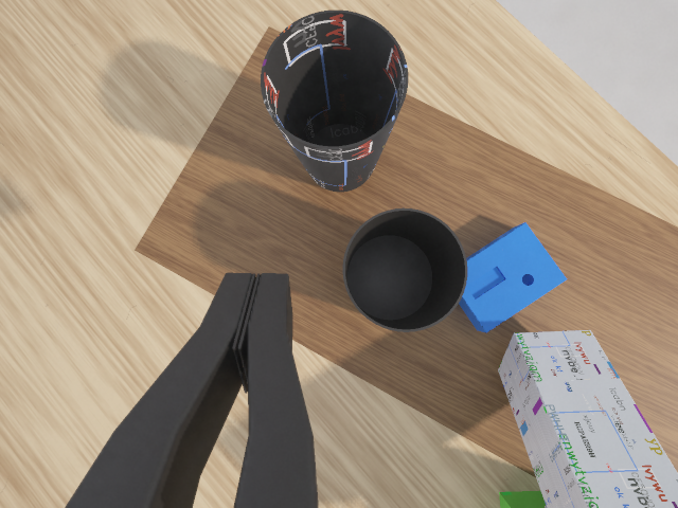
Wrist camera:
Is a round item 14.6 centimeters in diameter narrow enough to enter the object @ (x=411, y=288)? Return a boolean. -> false
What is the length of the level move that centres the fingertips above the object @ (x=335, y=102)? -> 11.8 centimeters
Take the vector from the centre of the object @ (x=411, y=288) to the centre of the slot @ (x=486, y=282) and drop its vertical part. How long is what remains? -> 6.9 centimeters
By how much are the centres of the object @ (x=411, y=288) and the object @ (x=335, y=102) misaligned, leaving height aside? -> 10.7 centimeters
